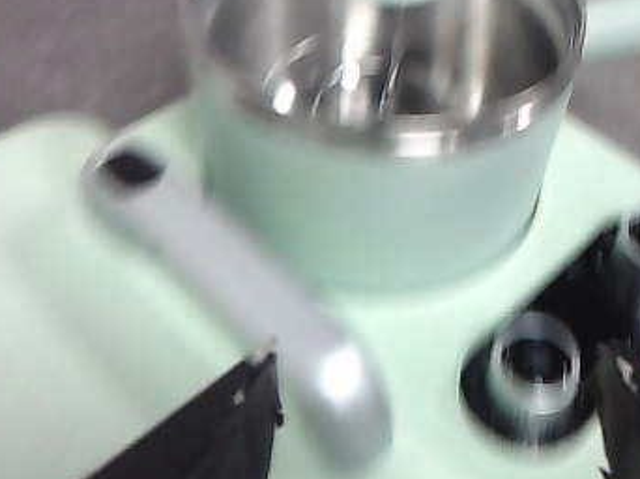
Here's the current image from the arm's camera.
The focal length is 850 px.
viewer distance to the steamer at (x=388, y=197) = 30 cm
distance camera to pixel (x=14, y=103) = 51 cm
pixel (x=36, y=244) range from camera = 33 cm
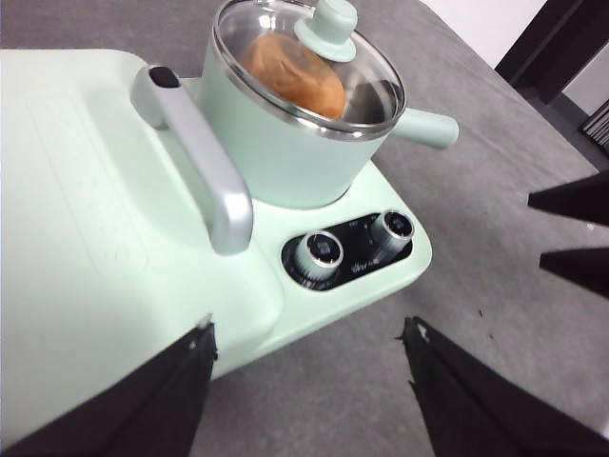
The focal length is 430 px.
viewer distance to the orange-brown potatoes at (x=290, y=71) = 33 cm
distance camera to the steamer at (x=277, y=143) = 30 cm
pixel (x=572, y=338) range from camera = 48 cm
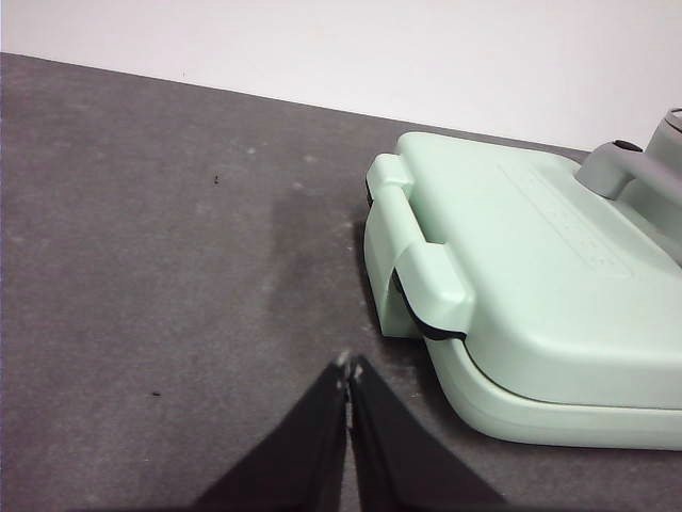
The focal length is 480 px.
viewer distance to the griddle cover at (x=513, y=287) = 23 cm
distance camera to pixel (x=485, y=415) = 23 cm
pixel (x=337, y=310) range from camera = 33 cm
